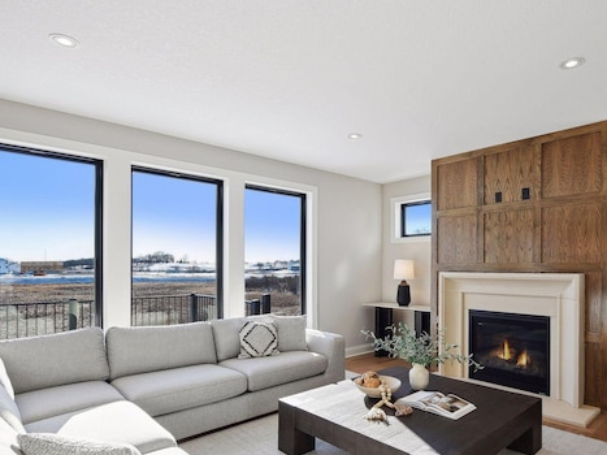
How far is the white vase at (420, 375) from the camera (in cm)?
294.3
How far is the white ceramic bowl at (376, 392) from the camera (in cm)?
280.3
